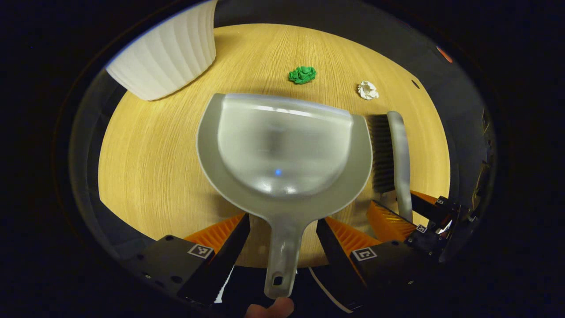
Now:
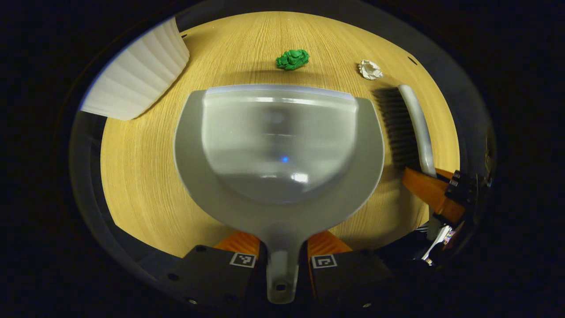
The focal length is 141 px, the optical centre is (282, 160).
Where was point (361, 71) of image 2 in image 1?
[359, 91]
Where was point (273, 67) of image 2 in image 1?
[284, 79]
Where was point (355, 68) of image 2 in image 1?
[354, 88]
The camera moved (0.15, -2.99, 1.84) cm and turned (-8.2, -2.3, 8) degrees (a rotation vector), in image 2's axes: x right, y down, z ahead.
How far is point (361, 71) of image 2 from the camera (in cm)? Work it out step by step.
Match in image 1: (359, 91)
Lens distortion: too large to triangulate
Depth ≈ 15.3 cm
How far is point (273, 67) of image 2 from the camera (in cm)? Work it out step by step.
Match in image 1: (284, 79)
Lens distortion: too large to triangulate
Depth ≈ 14.6 cm
